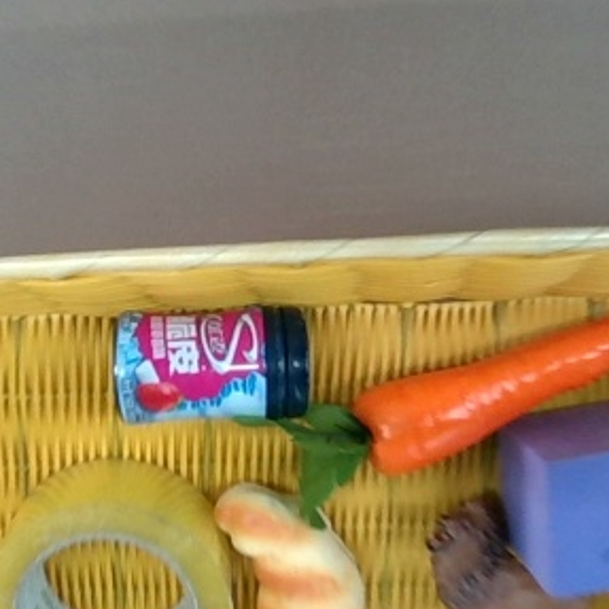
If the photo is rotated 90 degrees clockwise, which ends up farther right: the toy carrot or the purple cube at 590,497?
the toy carrot
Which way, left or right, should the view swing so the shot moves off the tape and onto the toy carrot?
right
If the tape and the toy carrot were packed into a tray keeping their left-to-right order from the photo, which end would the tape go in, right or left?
left
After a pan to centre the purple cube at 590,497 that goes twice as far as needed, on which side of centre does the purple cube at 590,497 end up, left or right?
left
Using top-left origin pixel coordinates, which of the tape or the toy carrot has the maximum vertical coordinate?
the tape
